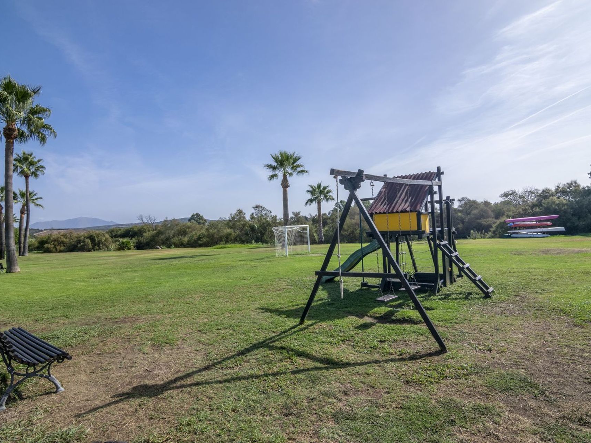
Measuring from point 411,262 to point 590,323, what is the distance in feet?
26.8

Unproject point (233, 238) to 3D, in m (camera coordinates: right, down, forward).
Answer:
(-8.28, 2.27, 45.99)

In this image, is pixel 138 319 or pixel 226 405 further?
pixel 138 319

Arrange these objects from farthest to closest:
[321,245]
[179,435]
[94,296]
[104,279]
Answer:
[321,245]
[104,279]
[94,296]
[179,435]

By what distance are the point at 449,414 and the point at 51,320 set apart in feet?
26.3

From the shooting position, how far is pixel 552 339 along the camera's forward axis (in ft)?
15.8

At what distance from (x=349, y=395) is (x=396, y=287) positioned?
19.3 ft

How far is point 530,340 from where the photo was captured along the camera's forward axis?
4847 millimetres

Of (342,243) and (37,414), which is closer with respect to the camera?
(37,414)

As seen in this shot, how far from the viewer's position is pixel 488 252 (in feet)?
60.0

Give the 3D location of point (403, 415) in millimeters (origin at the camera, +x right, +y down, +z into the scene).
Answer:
(968, 1741, 3073)

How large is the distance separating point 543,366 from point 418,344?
145 centimetres

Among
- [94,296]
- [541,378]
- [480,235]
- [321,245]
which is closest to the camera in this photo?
[541,378]

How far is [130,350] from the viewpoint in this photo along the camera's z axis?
5.29m

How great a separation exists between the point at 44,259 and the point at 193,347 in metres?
33.4

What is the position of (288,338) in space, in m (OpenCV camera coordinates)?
(-0.11, 1.84, 5.37)

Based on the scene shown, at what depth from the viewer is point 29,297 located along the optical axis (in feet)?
34.4

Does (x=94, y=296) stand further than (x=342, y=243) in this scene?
No

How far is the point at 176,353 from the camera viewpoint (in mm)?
5023

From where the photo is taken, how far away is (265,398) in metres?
3.50

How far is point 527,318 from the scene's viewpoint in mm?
5874

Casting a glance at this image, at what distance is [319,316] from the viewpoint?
6.69 metres

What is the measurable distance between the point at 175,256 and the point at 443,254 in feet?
77.3
